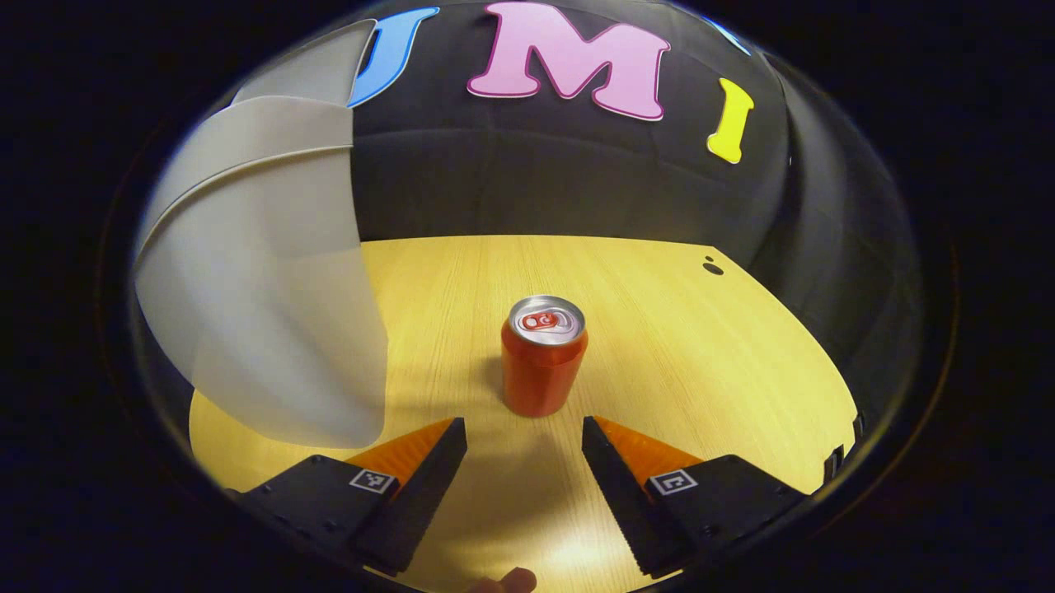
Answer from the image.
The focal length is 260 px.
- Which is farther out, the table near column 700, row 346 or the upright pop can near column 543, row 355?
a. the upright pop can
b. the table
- b. the table
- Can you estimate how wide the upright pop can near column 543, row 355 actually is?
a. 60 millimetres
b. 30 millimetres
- a. 60 millimetres
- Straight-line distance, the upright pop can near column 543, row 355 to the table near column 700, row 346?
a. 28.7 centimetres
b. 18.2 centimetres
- a. 28.7 centimetres
